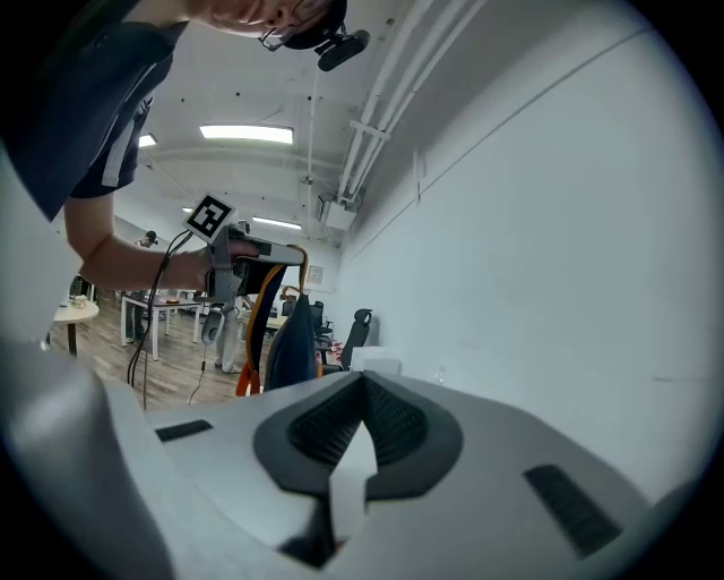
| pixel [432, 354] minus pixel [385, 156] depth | -138 centimetres |
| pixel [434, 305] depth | 95 centimetres |
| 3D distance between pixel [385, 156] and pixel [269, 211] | 324 centimetres |
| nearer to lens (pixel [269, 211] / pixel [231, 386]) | pixel [231, 386] |
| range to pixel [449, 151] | 92 centimetres |
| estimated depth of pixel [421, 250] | 117 centimetres |
